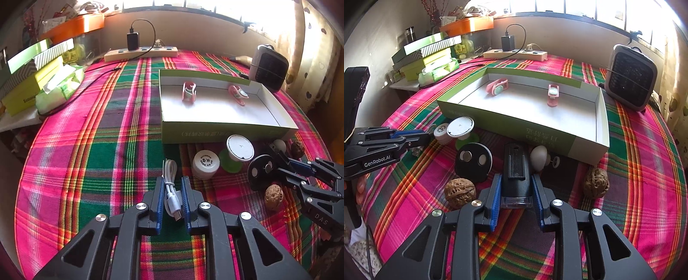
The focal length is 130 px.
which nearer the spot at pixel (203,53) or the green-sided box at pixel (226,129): green-sided box at pixel (226,129)
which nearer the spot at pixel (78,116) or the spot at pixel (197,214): spot at pixel (197,214)
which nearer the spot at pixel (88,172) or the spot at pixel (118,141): spot at pixel (88,172)
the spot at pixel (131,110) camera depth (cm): 19.2
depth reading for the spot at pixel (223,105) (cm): 21.4
